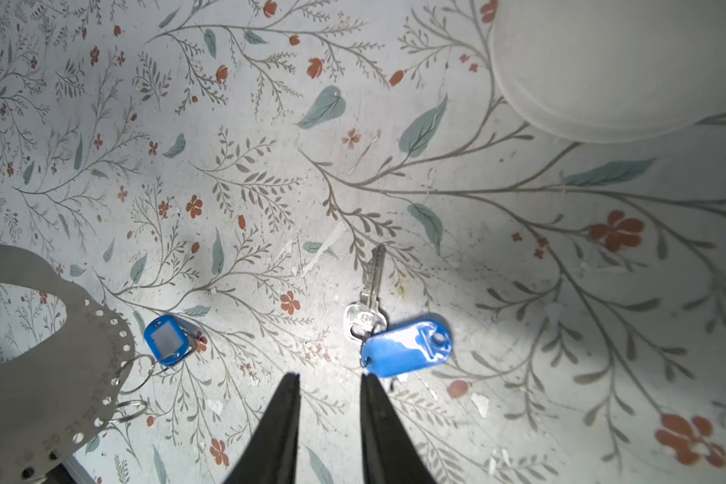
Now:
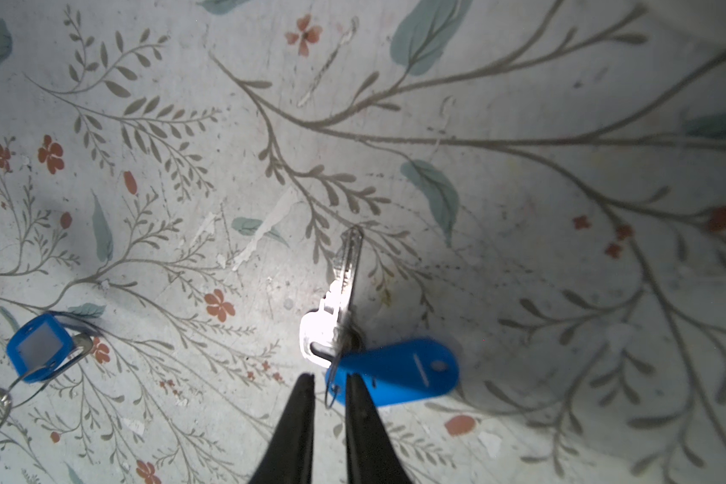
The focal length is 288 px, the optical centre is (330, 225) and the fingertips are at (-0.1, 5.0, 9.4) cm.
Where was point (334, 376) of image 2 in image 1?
[366, 350]
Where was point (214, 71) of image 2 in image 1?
[300, 157]
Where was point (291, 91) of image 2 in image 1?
[343, 167]
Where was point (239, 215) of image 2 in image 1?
[308, 240]
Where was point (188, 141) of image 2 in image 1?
[280, 196]
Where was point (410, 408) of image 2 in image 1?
[421, 376]
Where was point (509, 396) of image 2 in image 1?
[489, 362]
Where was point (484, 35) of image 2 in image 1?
[448, 136]
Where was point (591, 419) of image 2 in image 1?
[548, 378]
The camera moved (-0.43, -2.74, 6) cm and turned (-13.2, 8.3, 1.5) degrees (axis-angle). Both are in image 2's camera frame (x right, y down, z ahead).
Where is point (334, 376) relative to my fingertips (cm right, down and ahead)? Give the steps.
In image 1: (366, 350)
Lens distortion: small
Corrected for the turn = (366, 350) rotated by (13.2, -8.3, -1.5) degrees = (325, 276)
Shift in y = 276 - 376 = -100 px
Pixels from centre = 276 - 225 = 51 px
Depth = (focal length * move down - pixels from centre * move ahead) / shift = (288 * (-2.74) - 51 * 6) / (-100) = (-789.12 - 306) / (-100) = -1095.12 / (-100) = 11.0 cm
Right of the camera ~ 0.2 cm
Down from the camera ~ 5.4 cm
From the fingertips = (right, down, depth) - fingertips = (0.2, 5.4, 11.0) - (-0.1, 5.0, 9.4) = (0.3, 0.4, 1.6) cm
Would the fingertips close on that exact spot? maybe
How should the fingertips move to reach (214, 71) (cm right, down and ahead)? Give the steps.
In image 1: (300, 157)
Lens distortion: small
Corrected for the turn = (300, 157) rotated by (13.2, -8.3, -1.5) degrees = (249, 80)
Shift in x = 249 - 214 = 35 px
Pixels from centre = 249 - 330 = -81 px
Depth = (focal length * move right - pixels from centre * move ahead) / shift = (288 * (-0.43) - (-81) * 6) / 35 = (-123.84 - (-486)) / 35 = 362.16 / 35 = 10.3 cm
Right of the camera ~ -4.1 cm
Down from the camera ~ -5.1 cm
From the fingertips = (right, down, depth) - fingertips = (-4.1, -5.1, 10.3) - (-0.1, 5.0, 9.4) = (-4.0, -10.1, 0.9) cm
Would the fingertips close on that exact spot? no
